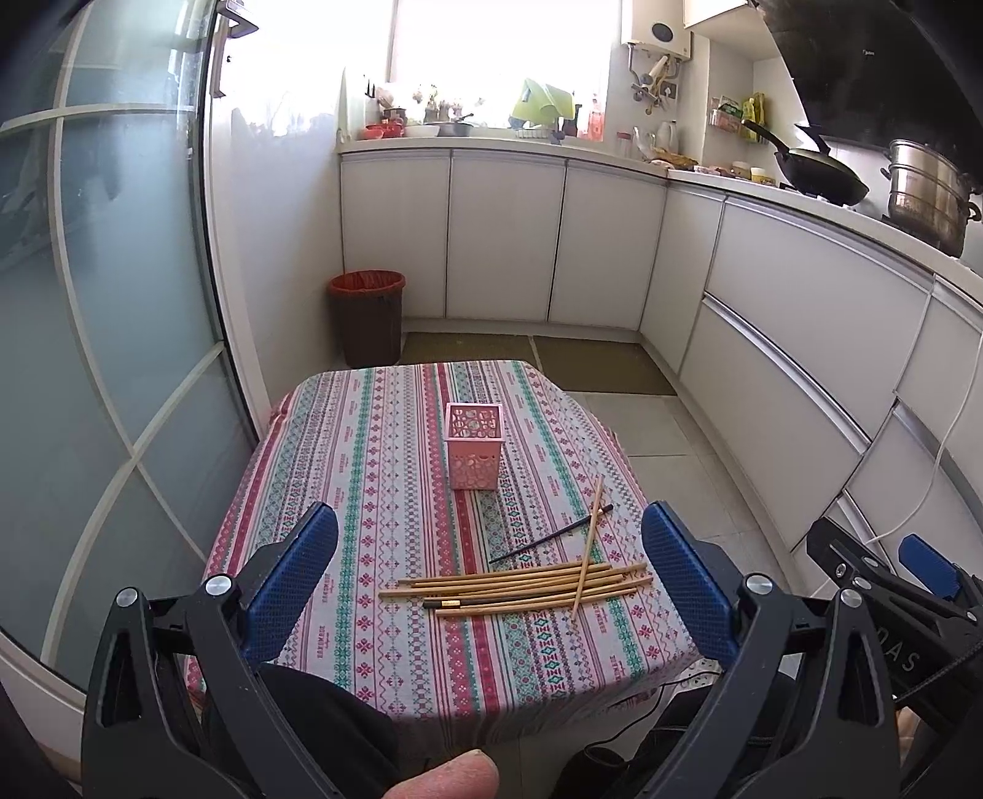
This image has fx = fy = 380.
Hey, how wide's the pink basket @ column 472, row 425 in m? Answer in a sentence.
The real-world width of the pink basket @ column 472, row 425 is close to 0.067 m.
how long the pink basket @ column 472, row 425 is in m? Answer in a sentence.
The real-world length of the pink basket @ column 472, row 425 comes to approximately 0.120 m.
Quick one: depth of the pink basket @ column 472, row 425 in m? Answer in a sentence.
Judging by eye, the pink basket @ column 472, row 425 is 0.537 m from the camera.
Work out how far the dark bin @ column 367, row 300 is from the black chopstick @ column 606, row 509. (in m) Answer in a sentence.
The distance from the dark bin @ column 367, row 300 to the black chopstick @ column 606, row 509 is 0.935 m.
